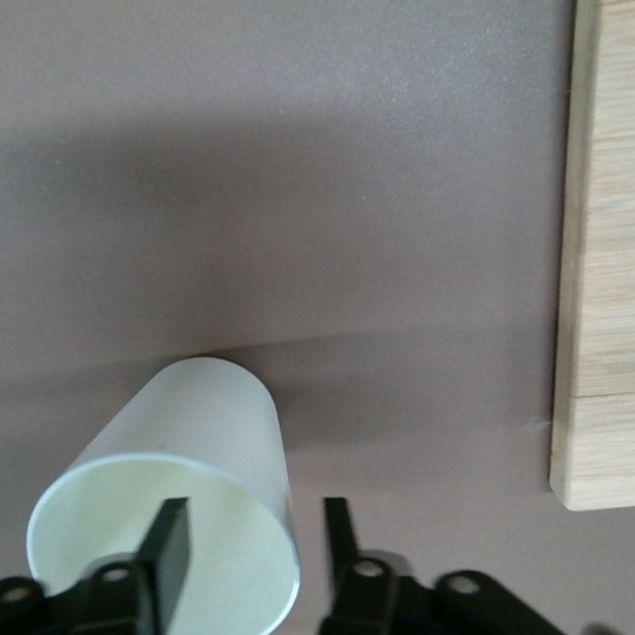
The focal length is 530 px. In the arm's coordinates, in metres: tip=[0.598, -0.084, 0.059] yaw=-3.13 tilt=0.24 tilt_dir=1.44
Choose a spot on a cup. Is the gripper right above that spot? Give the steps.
Cup: at (196, 438)
Going straight down, the gripper lands at: (266, 427)
Error right in the picture ~ -0.014 m
Error up in the picture ~ 0.039 m (measured in the arm's xy plane; from this camera angle, the point appears below the landing spot)
Picture right, in the arm's axes = (cos(yaw), sin(yaw)) = (cos(-3.13), sin(-3.13)) = (-1.000, -0.012)
Picture up, in the arm's axes = (-sin(yaw), cos(yaw)) = (0.012, -1.000)
Move = error right * picture right + error up * picture up = -0.014 * (-1.000, -0.012) + 0.039 * (0.012, -1.000) = (0.014, -0.039) m
New position = tip + move = (0.598, -0.084) + (0.014, -0.039) = (0.612, -0.123) m
Length of the move = sqrt(0.014**2 + (-0.039)**2) = 0.041 m
Lined up (within 0.02 m)? 0.041 >= 0.02, so no
